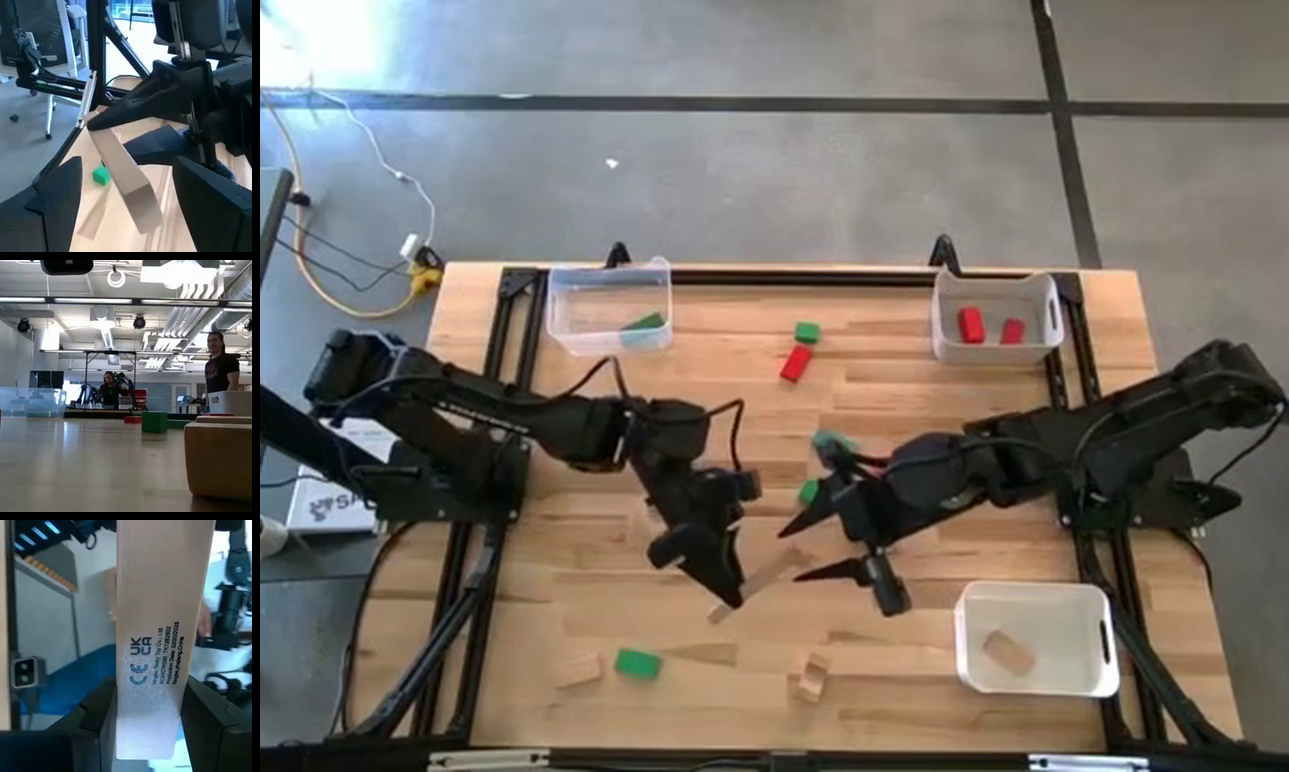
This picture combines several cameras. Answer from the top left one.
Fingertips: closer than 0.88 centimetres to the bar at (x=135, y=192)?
no
